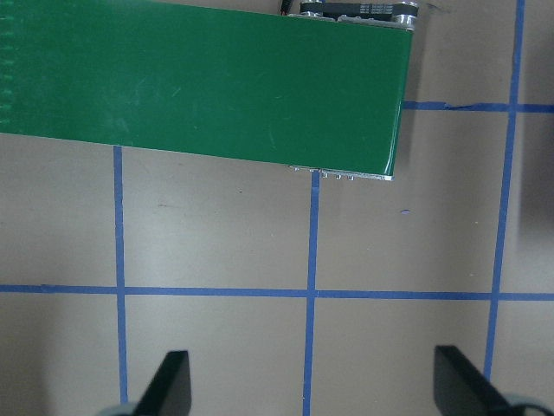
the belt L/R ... left
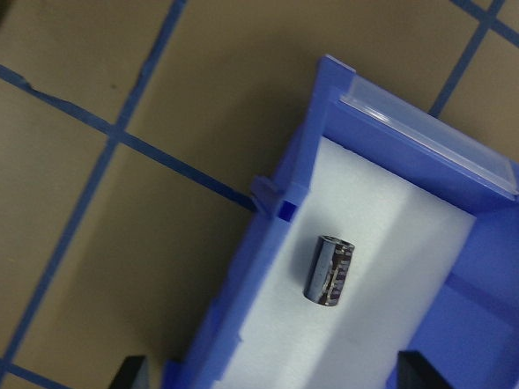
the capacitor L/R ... right
